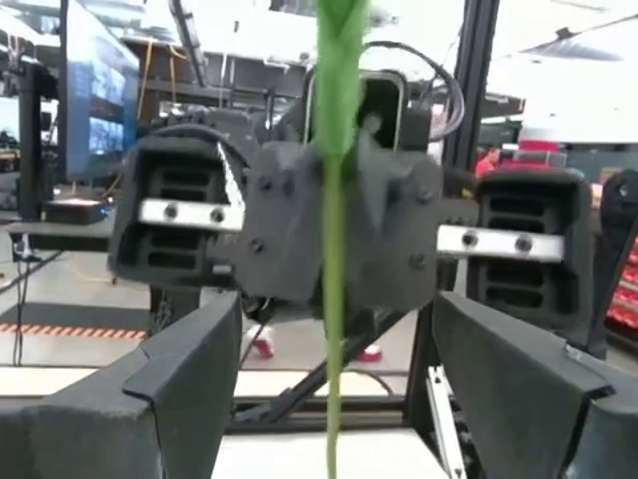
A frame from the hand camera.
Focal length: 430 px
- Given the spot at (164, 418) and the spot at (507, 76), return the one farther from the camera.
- the spot at (507, 76)
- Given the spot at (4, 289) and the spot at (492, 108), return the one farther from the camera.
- the spot at (492, 108)
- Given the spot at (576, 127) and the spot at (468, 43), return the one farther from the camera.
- the spot at (576, 127)
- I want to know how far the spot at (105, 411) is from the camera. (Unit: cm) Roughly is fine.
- Close to 5 cm.
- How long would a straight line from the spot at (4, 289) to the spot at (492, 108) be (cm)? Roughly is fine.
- I get 523 cm.
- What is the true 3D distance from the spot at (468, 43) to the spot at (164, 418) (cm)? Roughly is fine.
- Somewhere around 62 cm.
